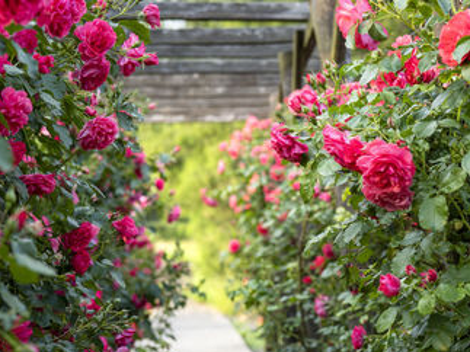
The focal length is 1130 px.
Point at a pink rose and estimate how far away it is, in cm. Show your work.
Pixel: (387, 175)
Opposite edges: (377, 140), (396, 210)
Apparent size = √((396 - 377)² + (210 - 140)²) = 73 px
Real size ≈ 9.1 cm
Depth = focal length · real size / apparent size = 1130 · 9.1 / 73 = 140.9 cm
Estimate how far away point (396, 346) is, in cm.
162.5
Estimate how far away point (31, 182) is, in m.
1.520
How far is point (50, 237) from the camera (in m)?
1.644
